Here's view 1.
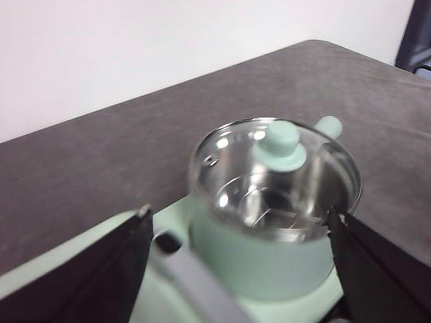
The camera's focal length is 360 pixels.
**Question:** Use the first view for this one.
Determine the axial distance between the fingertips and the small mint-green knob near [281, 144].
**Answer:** 18.3cm

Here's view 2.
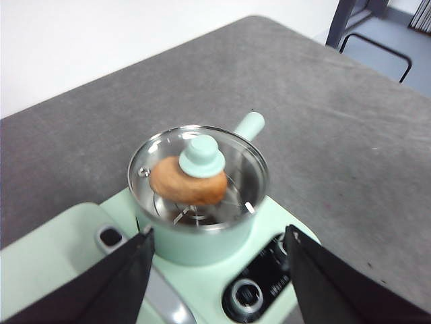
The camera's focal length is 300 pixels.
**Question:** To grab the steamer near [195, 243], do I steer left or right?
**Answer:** Left

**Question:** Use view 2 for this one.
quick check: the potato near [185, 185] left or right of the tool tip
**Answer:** Left

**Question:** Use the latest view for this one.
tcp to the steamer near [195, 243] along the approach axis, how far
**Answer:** 16.0cm

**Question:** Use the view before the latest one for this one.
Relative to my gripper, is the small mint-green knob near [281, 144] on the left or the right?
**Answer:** Right

